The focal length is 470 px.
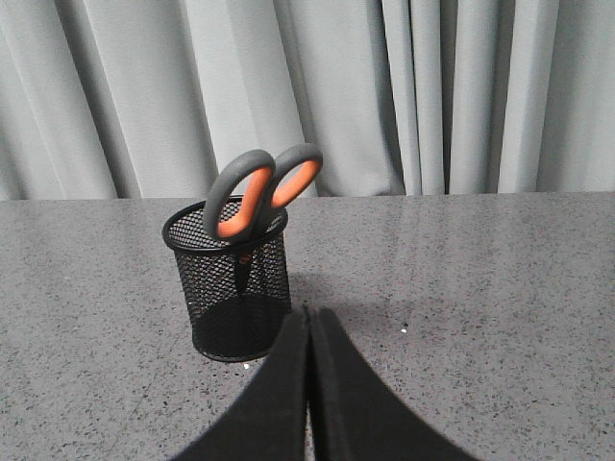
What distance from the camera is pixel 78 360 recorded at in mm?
357

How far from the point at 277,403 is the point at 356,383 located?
14mm

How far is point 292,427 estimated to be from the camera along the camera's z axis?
67 millimetres

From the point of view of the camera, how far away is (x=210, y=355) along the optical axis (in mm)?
346

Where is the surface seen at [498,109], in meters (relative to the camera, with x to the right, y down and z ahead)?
(0.223, -0.132, 0.564)

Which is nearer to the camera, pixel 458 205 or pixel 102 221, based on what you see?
pixel 458 205

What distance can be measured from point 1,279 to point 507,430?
1.576 ft

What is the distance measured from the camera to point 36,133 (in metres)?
0.670

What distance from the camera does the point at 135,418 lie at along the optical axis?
0.992ft

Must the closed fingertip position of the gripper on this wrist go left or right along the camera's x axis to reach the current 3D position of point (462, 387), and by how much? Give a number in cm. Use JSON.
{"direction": "right", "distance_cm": 9.6}

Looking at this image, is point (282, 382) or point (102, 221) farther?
point (102, 221)

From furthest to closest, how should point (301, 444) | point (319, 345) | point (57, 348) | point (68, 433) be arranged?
point (57, 348)
point (68, 433)
point (319, 345)
point (301, 444)

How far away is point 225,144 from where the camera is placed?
607 millimetres

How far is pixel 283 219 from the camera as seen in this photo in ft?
1.088

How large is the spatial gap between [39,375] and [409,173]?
437mm

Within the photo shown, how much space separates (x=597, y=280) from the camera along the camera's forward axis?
1.285ft

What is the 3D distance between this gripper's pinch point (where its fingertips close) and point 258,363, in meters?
0.236

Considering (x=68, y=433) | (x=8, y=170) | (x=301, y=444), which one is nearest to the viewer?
(x=301, y=444)

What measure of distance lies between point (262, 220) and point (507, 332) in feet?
0.648

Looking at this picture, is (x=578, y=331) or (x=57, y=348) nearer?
(x=578, y=331)

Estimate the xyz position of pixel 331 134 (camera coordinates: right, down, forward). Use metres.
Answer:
(0.026, -0.112, 0.616)

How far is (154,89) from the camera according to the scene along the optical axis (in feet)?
1.956

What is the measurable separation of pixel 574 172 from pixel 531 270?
0.234 metres

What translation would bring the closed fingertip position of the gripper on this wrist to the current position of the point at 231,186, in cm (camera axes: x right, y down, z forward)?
(-4.2, -4.9, 12.4)

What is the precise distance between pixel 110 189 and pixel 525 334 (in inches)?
22.47

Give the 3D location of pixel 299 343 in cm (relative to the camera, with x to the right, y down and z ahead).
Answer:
(-0.2, 2.5, 9.4)

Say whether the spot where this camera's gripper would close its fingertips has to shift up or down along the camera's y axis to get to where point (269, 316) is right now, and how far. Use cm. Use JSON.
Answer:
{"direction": "down", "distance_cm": 3.8}
